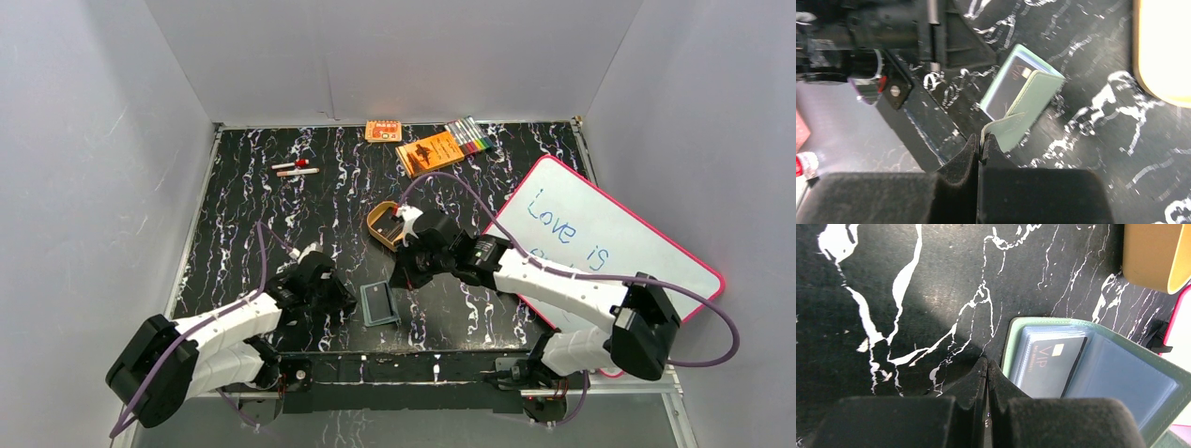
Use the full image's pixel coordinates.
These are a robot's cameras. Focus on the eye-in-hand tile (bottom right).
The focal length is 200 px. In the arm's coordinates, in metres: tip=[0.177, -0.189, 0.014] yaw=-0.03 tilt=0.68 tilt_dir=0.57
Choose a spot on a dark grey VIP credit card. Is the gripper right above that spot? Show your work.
Dark grey VIP credit card: at (1054, 364)
Spot straight below the gripper: (985, 360)
Gap right in the picture: about 0.057 m
Gap up in the picture: about -0.015 m
Picture right, in the arm's axes = (cos(yaw), sin(yaw)) = (cos(-0.03), sin(-0.03)) = (1.000, -0.030)
Picture up, in the arm's axes = (-sin(yaw), cos(yaw)) = (0.030, 1.000)
Move = gap right * picture right + gap up * picture up = 0.057 * (1.000, -0.030) + (-0.015) * (0.030, 1.000) = (0.057, -0.017) m
New position = tip + move = (0.177, -0.189) + (0.057, -0.017) = (0.234, -0.206) m
Length of the move = sqrt(0.057^2 + (-0.017)^2) = 0.059 m
Lined up (within 0.02 m)? 0.059 >= 0.02, so no
